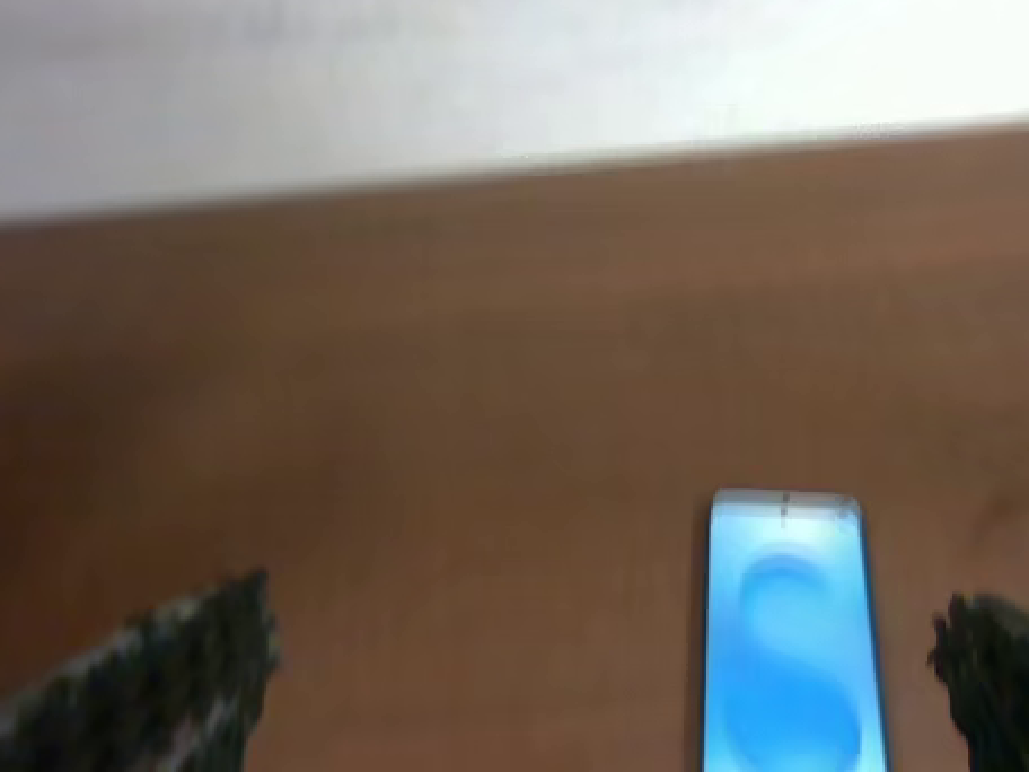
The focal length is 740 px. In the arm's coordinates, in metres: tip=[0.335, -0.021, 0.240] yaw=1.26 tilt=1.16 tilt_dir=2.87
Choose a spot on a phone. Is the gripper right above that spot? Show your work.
Phone: at (790, 658)
Where the gripper would land: below the picture
Gap right in the picture ≈ 0.059 m
Gap up in the picture ≈ 0.076 m
Picture right, in the arm's axes = (cos(yaw), sin(yaw)) = (cos(1.26), sin(1.26)) = (0.306, 0.952)
Picture up, in the arm's axes = (-sin(yaw), cos(yaw)) = (-0.952, 0.306)
Move = gap right × picture right + gap up × picture up = 0.059 × (0.306, 0.952) + 0.076 × (-0.952, 0.306) = (-0.054, 0.079) m
Target = tip + move = (0.335, -0.021) + (-0.054, 0.079) = (0.281, 0.058) m
Distance to move = √((-0.054)² + 0.079²) = 0.096 m
Lined up (within 0.02 m)? 0.096 ≥ 0.02, so no
